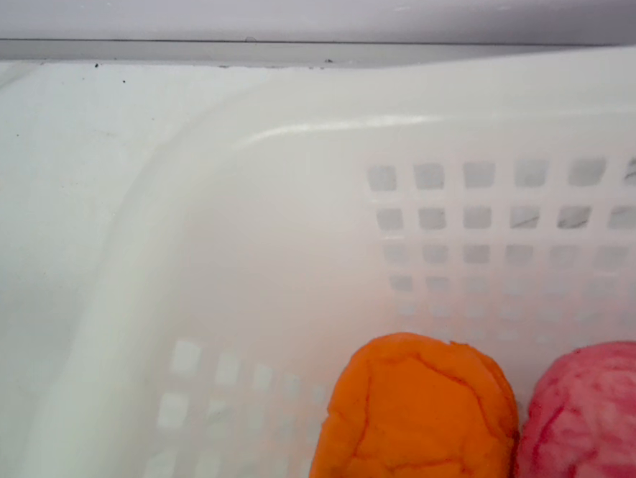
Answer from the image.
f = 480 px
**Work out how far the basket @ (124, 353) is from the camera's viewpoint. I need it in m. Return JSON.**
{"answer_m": 0.098}

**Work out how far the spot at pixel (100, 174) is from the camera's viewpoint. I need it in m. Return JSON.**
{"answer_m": 0.262}

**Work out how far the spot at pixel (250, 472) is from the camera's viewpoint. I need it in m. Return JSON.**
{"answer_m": 0.126}

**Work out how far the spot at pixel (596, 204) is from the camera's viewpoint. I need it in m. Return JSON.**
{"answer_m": 0.102}

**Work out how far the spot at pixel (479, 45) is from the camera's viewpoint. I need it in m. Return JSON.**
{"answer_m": 0.236}

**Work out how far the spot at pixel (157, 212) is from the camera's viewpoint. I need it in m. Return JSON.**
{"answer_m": 0.105}

